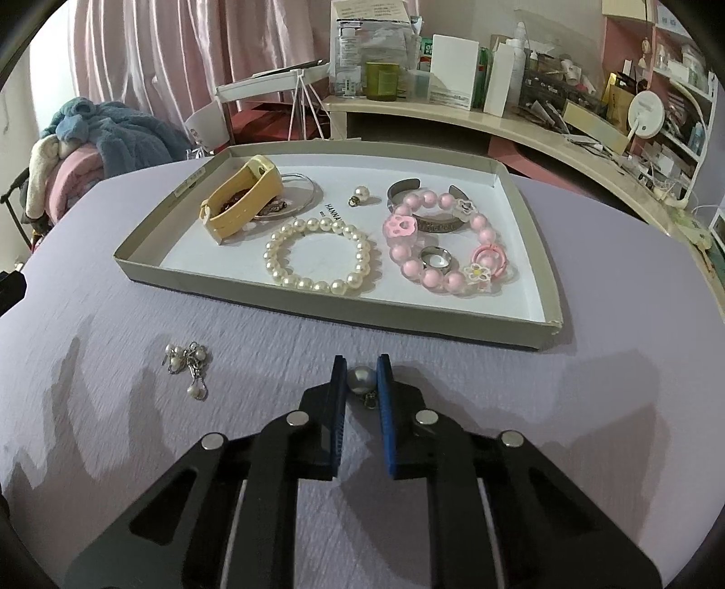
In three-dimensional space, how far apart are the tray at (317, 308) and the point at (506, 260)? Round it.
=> They're about 12 cm apart.
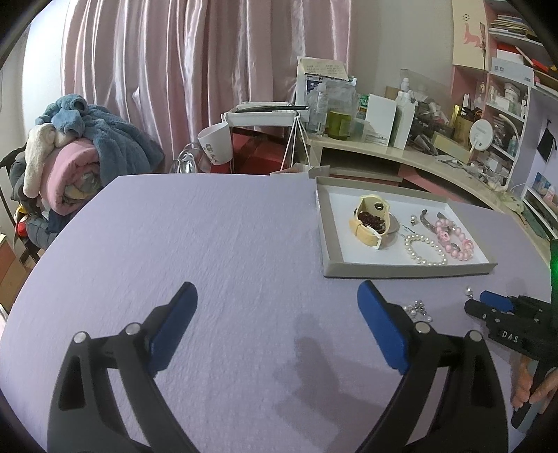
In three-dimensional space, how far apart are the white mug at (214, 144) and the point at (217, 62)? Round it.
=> They're about 54 cm apart.
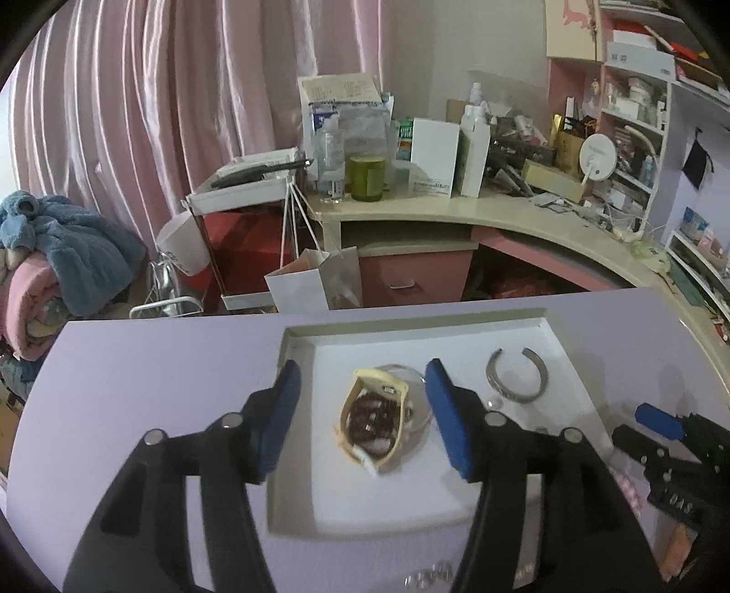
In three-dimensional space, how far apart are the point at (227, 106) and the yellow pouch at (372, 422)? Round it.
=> They're about 90 cm apart.
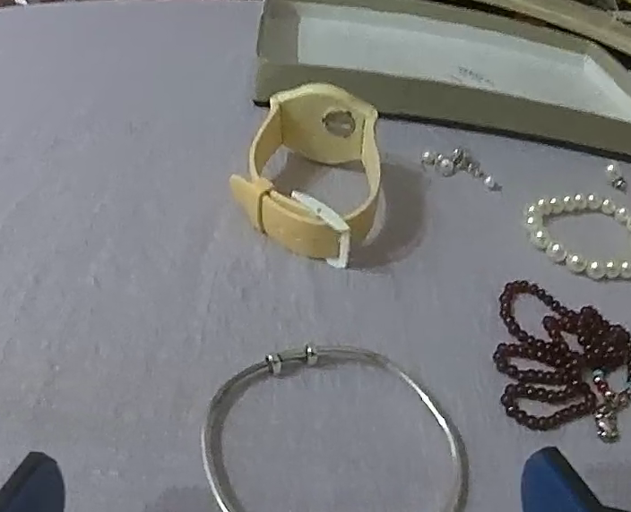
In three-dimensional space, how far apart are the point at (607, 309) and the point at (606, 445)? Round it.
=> They're about 7 cm apart.
